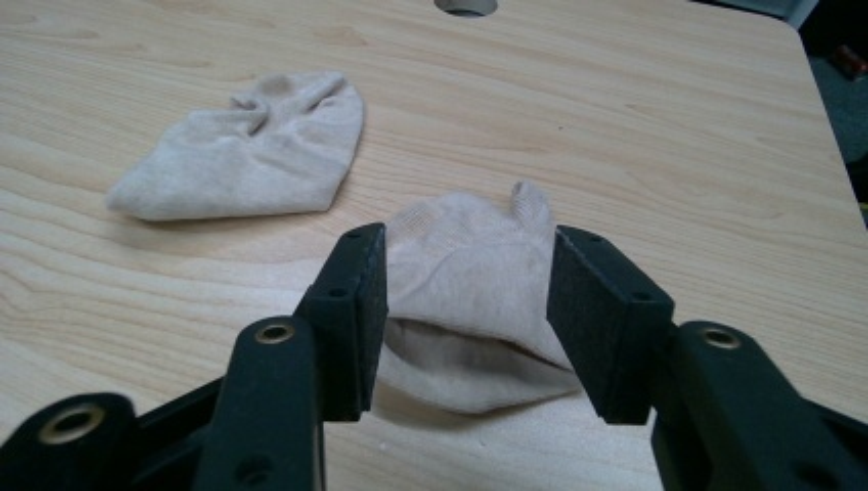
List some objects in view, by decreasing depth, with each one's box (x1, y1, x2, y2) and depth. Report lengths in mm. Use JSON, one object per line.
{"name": "beige sock", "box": [106, 72, 364, 221], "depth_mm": 209}
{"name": "beige sock", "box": [379, 182, 579, 413], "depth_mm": 143}

